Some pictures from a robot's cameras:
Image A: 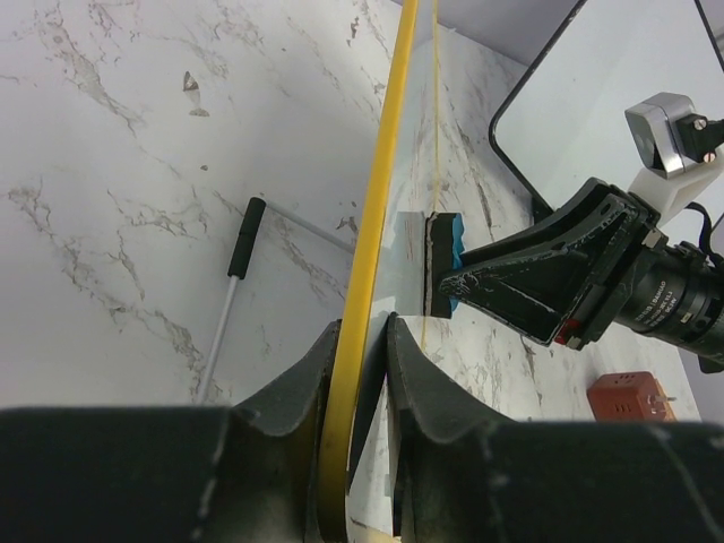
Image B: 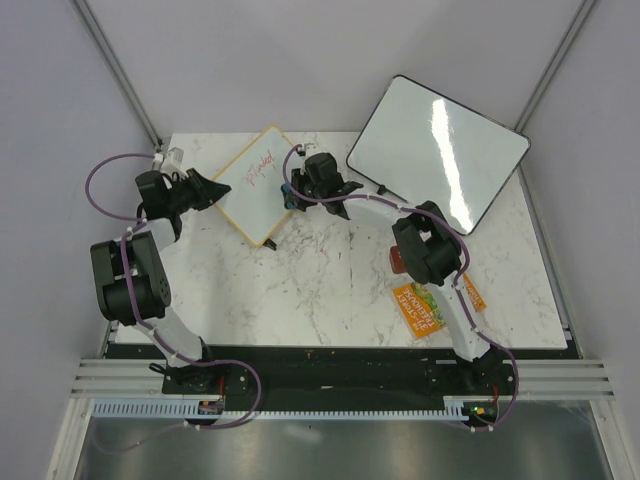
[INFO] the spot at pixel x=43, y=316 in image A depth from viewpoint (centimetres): 19.9
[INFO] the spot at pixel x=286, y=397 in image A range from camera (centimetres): 8.2
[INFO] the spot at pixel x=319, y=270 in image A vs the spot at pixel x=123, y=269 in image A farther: spot at pixel x=319, y=270 in image A
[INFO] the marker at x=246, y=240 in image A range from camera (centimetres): 27.3
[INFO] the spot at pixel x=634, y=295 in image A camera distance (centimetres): 26.7
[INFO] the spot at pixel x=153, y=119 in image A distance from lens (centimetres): 25.8
